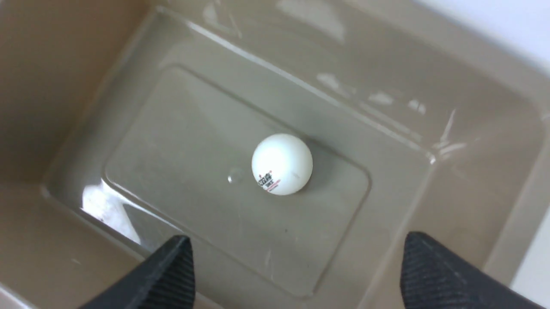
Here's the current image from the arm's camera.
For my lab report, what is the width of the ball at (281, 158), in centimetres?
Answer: 3.9
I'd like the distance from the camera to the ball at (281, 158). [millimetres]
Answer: 239
